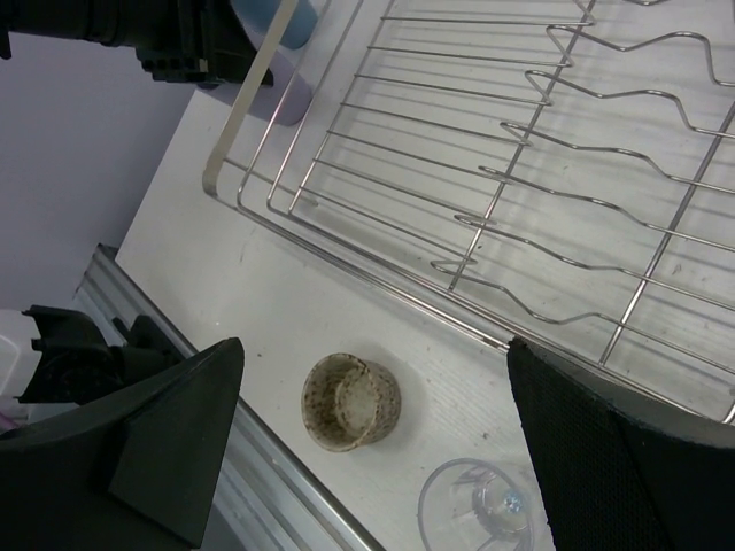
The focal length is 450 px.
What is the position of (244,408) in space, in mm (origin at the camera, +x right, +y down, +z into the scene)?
(-130, 123, 442)

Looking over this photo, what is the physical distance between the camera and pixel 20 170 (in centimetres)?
57.0

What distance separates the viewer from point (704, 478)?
0.061 m

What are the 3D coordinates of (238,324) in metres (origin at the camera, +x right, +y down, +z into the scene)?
(-0.146, 0.044, 0.476)

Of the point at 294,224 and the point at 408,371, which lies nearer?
the point at 408,371

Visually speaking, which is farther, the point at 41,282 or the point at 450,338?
the point at 41,282

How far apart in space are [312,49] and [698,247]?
0.433m

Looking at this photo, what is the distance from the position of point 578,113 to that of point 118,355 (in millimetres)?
470

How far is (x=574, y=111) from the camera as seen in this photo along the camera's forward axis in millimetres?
325

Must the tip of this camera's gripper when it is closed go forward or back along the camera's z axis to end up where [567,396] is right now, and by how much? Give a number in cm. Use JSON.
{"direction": "back", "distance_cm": 4.6}

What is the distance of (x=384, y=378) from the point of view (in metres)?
0.342

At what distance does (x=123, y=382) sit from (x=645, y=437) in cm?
48.2

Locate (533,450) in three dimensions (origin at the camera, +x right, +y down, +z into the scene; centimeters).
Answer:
(4.4, 4.7, 12.6)

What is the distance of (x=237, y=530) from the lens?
410 millimetres

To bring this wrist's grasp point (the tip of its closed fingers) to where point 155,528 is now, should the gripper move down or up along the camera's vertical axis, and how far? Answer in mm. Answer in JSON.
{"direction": "down", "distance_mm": 32}

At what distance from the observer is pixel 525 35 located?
0.361 metres

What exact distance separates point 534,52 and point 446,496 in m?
0.342

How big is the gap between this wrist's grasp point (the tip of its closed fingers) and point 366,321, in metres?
0.238

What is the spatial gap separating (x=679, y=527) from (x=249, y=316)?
44.0 cm

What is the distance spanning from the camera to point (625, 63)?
312 mm

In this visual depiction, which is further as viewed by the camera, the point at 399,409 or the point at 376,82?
the point at 376,82

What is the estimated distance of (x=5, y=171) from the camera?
56.0 cm

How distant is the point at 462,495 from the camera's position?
0.309 metres

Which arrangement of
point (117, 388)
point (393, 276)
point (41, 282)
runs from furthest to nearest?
point (41, 282) → point (117, 388) → point (393, 276)

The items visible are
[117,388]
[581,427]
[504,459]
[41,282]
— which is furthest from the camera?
[41,282]

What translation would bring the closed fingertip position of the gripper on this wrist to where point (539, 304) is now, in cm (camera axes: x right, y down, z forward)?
(11.3, -0.3, 16.0)

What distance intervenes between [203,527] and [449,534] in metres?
0.240
